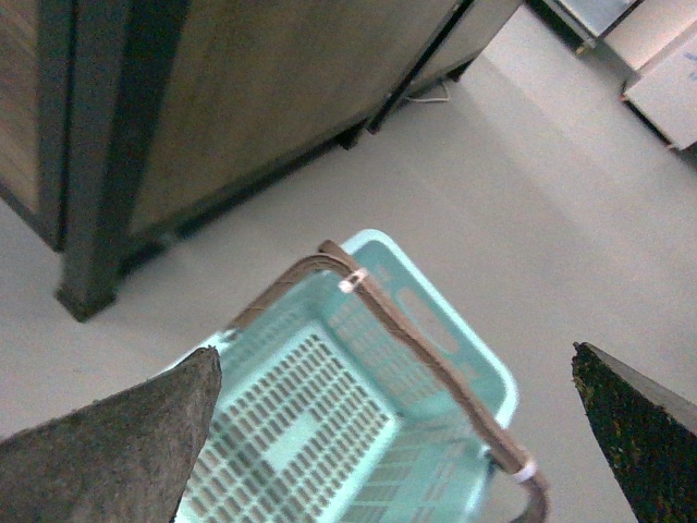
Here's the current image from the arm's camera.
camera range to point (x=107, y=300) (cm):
54.5
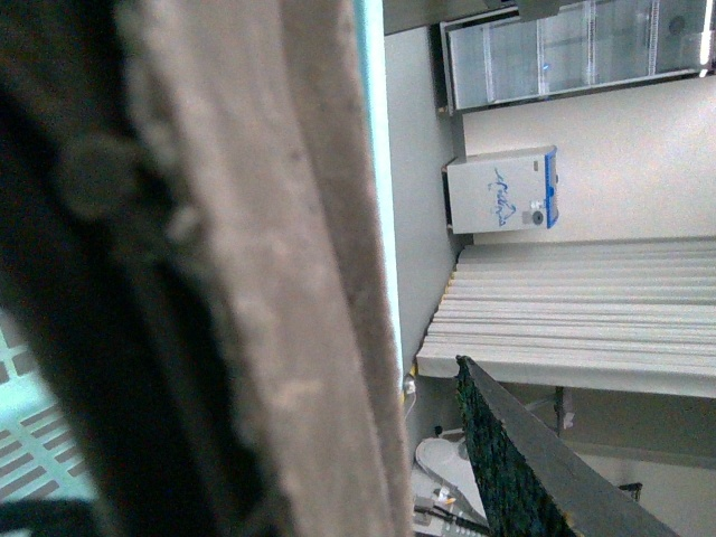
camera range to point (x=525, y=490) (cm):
6.9
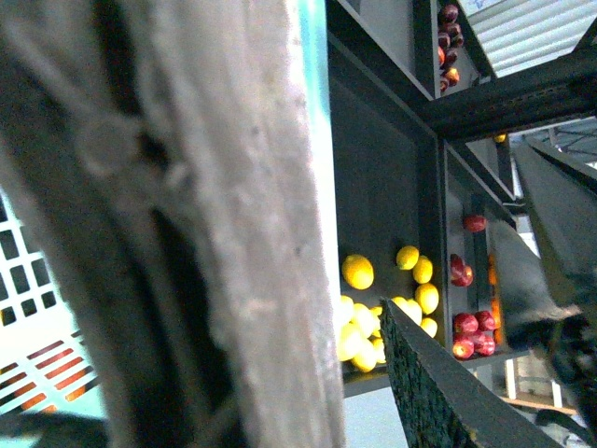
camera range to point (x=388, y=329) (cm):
9.6
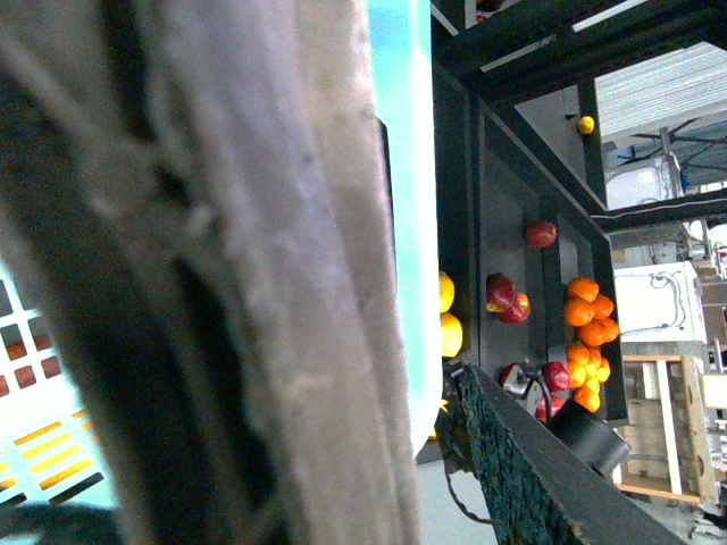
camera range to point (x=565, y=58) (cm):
88.9
